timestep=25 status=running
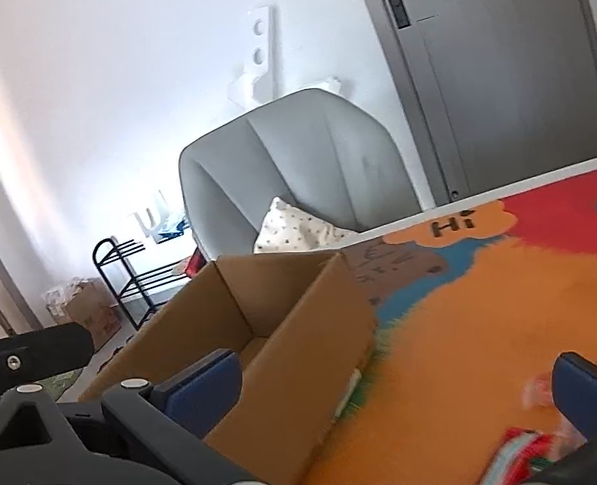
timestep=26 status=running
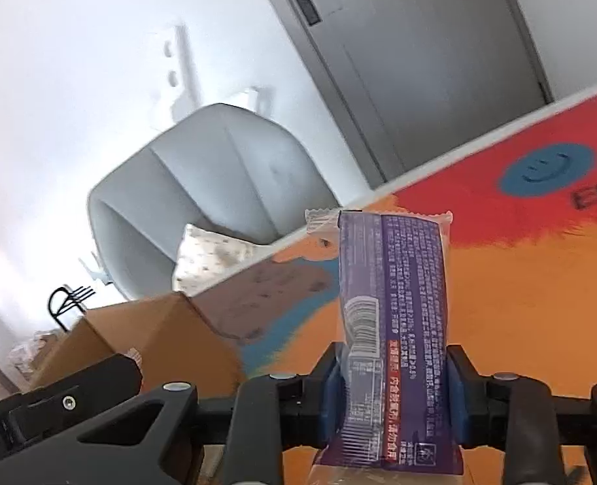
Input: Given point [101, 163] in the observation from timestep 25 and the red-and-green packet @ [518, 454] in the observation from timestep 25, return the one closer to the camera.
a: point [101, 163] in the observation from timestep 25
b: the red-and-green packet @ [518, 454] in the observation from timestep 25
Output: b
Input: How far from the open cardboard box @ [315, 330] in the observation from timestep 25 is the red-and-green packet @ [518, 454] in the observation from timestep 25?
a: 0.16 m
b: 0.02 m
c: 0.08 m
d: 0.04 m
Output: a
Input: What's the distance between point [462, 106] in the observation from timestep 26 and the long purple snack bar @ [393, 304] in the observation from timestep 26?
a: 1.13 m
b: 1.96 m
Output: b
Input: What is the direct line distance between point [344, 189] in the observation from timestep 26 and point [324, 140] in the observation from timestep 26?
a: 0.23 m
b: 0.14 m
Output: a
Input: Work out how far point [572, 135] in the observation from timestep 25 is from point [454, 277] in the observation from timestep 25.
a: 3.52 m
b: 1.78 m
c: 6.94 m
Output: b
